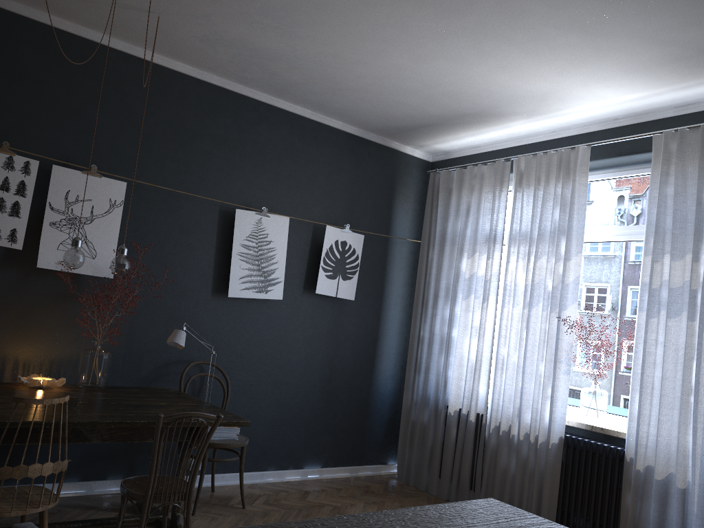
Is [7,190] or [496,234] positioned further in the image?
[496,234]

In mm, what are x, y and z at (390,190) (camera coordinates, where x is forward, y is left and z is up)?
(5570, -355, 764)

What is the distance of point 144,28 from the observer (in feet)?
12.6

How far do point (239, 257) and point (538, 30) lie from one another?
2537 mm

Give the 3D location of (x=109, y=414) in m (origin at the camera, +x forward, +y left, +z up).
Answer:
(3.03, 1.20, -0.70)

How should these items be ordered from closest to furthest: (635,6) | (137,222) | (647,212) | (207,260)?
(635,6) < (647,212) < (137,222) < (207,260)

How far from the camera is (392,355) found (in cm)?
561

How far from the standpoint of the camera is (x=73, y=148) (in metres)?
3.93

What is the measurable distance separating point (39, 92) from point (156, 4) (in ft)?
3.20

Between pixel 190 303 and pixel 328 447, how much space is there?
1765mm

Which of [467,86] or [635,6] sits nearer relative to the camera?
[635,6]

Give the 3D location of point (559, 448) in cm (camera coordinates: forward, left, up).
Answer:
(418, -142, -120)

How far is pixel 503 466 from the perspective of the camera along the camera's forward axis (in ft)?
14.7

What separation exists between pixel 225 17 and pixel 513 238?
2.59 m

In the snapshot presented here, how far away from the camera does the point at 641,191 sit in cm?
438

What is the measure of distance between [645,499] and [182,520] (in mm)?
2810

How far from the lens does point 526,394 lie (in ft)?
14.4

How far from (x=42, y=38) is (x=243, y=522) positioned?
10.8ft

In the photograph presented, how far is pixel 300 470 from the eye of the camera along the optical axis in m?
4.98

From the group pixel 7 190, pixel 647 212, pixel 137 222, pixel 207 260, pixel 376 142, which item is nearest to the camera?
pixel 7 190

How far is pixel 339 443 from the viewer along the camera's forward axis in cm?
526

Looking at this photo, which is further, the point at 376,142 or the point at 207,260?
the point at 376,142

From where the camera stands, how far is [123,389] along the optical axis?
12.7ft
